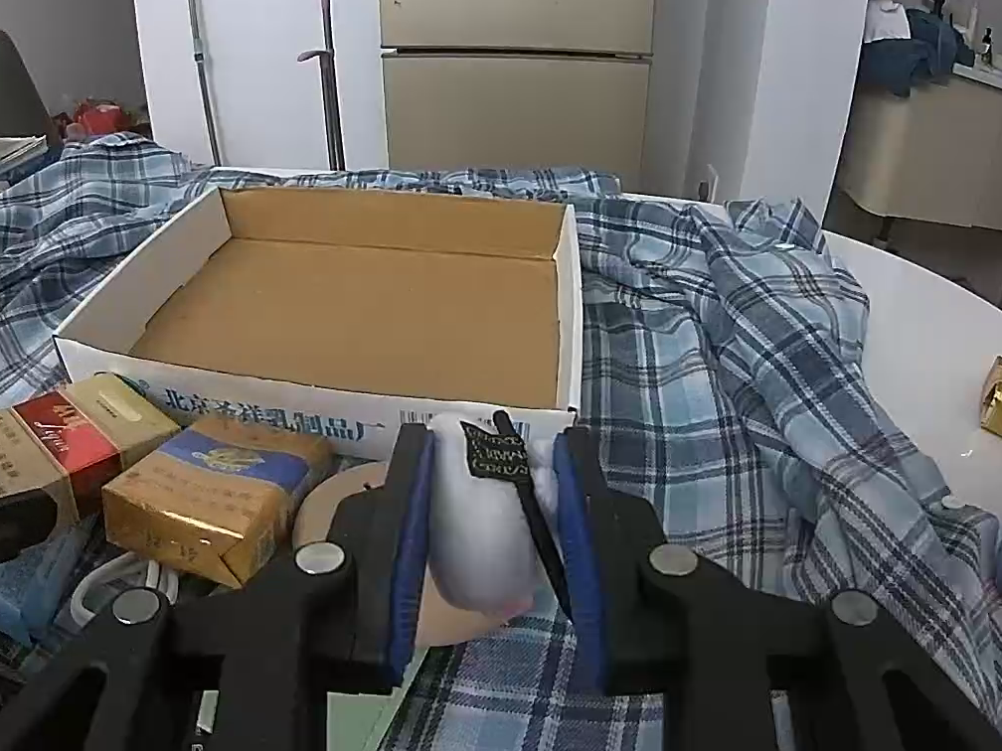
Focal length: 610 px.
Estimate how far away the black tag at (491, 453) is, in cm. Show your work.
Actual span ≈ 1.2 cm
Endpoints: (466, 449), (528, 459)
Apparent span = √((528 − 466)² + (459 − 449)²) = 63 px
Distance = focal length × actual span ÷ apparent span = 610 × 1.2 ÷ 63 = 11.6 cm
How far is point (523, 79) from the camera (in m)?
1.119
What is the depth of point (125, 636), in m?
0.053
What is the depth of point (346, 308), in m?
0.335
